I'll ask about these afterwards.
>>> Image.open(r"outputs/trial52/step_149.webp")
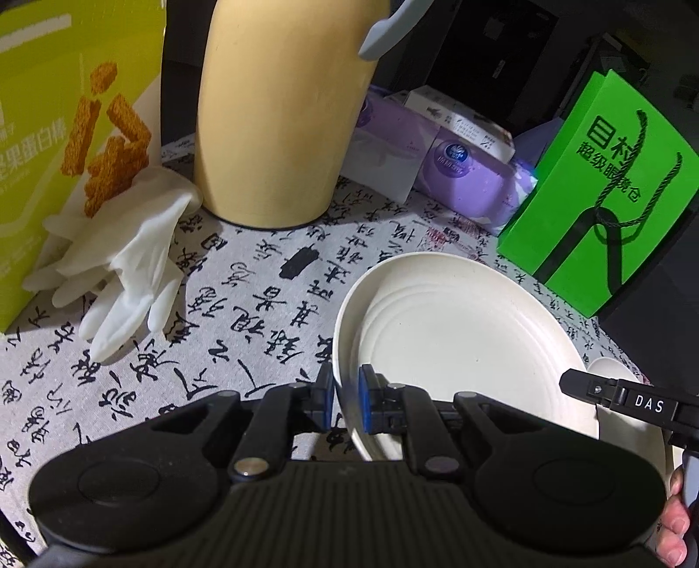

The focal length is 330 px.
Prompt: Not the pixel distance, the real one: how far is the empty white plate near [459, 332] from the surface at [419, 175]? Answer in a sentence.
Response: It comes to 9.6 in.

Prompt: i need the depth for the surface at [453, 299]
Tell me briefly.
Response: Roughly 9.1 in from the viewpoint.

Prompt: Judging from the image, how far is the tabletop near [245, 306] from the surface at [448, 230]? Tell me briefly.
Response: Best guess: 9.9 in.

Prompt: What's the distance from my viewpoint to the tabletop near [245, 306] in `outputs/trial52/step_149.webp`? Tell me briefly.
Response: Roughly 8.8 in from the viewpoint.

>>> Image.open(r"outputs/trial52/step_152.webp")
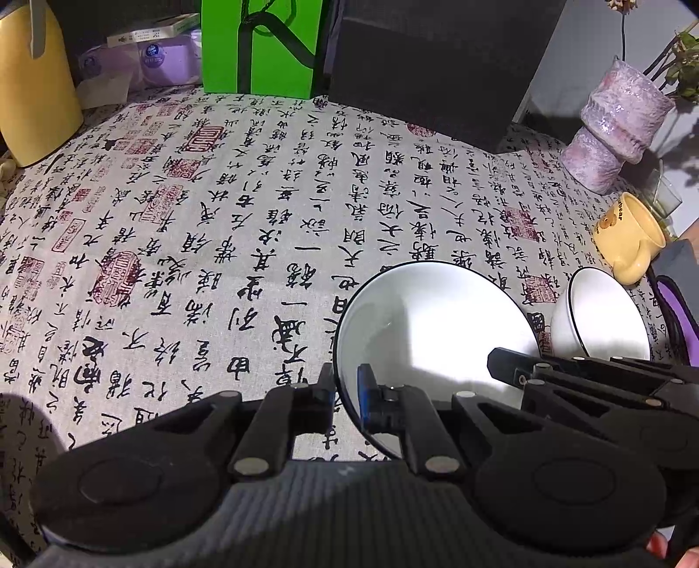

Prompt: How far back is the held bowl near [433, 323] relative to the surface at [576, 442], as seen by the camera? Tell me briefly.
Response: Estimated 5.6 in.

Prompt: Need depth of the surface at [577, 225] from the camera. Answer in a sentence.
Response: The camera is 14.5 in from the surface at [577, 225].

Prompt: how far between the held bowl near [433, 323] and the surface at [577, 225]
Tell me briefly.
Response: 13.3 in

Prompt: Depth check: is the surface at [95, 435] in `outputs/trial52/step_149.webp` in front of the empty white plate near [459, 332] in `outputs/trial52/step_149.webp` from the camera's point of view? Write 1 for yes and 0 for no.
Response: 1

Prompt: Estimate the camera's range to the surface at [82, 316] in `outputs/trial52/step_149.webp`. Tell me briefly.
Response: Estimated at 6.7 in.

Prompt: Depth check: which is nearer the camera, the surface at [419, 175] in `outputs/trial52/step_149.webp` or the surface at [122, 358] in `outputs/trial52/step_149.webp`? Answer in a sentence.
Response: That would be the surface at [122, 358] in `outputs/trial52/step_149.webp`.

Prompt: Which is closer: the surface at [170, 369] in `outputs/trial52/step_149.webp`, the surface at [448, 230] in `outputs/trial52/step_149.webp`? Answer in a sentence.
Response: The closer one is the surface at [170, 369] in `outputs/trial52/step_149.webp`.

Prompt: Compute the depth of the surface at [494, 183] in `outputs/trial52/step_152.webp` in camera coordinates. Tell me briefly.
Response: Roughly 14.7 in from the viewpoint.

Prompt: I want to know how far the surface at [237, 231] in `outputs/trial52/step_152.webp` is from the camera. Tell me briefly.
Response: Roughly 10.6 in from the viewpoint.

